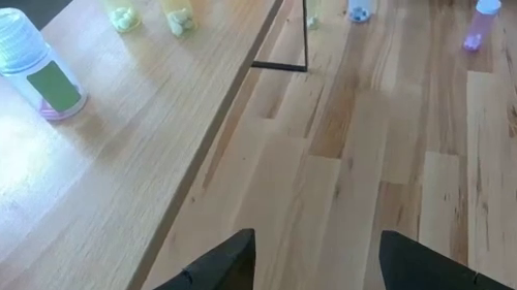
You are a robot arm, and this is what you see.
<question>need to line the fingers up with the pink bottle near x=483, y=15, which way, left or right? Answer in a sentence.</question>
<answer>To reach the pink bottle near x=483, y=15, the hand has to go right.</answer>
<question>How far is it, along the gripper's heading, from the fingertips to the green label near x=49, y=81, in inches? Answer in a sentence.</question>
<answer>Along the tool axis, the green label near x=49, y=81 sits beyond the tool tip by 4.7 inches.</answer>
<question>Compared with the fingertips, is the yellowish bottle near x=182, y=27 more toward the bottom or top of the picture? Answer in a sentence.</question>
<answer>The yellowish bottle near x=182, y=27 is closer to the top edge than the fingertips.</answer>
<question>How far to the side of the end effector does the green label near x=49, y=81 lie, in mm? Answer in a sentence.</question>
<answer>The lateral offset of the green label near x=49, y=81 from the gripper fingertips is 162 millimeters left.</answer>
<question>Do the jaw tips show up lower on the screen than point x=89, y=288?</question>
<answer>No.</answer>
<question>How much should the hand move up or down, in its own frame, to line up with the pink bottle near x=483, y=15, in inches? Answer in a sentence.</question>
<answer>The TCP, moving up or down in the end effector's frame to center on the pink bottle near x=483, y=15, needs to go 4.6 inches up.</answer>
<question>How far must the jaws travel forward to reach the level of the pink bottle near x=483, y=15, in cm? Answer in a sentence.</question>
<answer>The approach depth from the fingertips to the pink bottle near x=483, y=15 is about 36.1 centimeters.</answer>
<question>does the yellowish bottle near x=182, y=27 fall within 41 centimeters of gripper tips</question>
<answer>Yes</answer>
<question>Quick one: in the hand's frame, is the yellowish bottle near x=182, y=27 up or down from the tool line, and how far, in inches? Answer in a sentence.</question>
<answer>The gripper's vertical error to the yellowish bottle near x=182, y=27, expressed in its own frame, is 3.4 inches up.</answer>
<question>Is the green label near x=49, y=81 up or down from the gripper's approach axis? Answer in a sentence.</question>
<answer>For pointing at the green label near x=49, y=81, the required vertical shift in the gripper frame is up.</answer>
